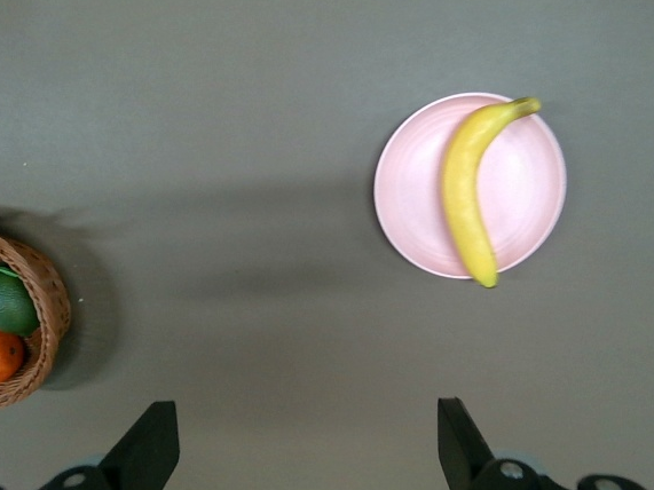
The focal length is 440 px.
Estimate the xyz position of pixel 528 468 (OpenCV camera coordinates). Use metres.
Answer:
(0.048, 0.053, 0.103)

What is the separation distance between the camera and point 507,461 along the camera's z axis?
106mm

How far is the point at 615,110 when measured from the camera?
17.68 inches

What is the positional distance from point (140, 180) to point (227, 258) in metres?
0.137

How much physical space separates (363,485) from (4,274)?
1.688 ft

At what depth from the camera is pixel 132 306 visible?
57.0 centimetres

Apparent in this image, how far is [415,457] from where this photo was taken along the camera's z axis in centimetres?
57.7

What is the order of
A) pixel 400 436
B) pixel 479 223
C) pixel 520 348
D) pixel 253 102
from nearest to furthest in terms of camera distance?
1. pixel 479 223
2. pixel 253 102
3. pixel 520 348
4. pixel 400 436

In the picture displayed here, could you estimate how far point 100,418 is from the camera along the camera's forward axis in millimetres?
619

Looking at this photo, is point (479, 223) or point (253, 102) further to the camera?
point (253, 102)

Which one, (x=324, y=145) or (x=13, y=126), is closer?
(x=324, y=145)

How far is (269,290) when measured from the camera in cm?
54.3

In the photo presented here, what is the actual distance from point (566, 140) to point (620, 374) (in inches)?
11.37

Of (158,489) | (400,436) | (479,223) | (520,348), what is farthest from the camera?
(400,436)

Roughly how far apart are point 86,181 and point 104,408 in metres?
0.312

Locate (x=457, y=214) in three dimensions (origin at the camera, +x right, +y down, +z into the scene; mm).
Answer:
(136, -32, 457)

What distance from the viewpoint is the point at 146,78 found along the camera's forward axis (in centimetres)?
49.8

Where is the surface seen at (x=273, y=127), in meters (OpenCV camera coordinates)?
(-0.060, -0.131, 0.495)

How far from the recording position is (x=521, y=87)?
45.5cm

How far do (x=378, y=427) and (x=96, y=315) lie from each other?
394 millimetres

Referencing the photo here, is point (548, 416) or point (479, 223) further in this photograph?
point (548, 416)

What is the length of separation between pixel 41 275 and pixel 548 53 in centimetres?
61.4

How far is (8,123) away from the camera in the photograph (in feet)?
1.735
